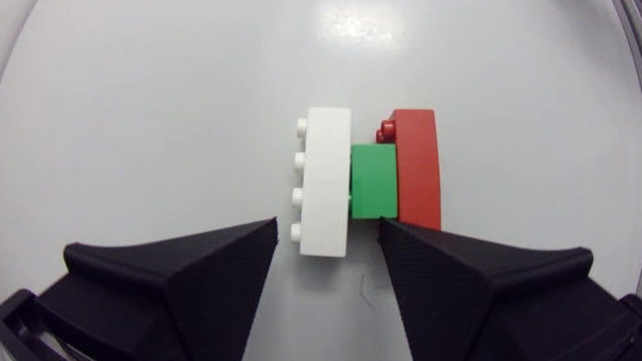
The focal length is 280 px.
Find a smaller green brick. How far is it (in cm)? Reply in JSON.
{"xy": [374, 181], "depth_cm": 11.3}
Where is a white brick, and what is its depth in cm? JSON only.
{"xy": [324, 179], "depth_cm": 11.5}
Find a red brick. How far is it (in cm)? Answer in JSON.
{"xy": [419, 167], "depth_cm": 11.3}
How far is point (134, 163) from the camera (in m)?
0.15
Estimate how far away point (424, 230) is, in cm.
10.1
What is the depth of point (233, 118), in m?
0.15
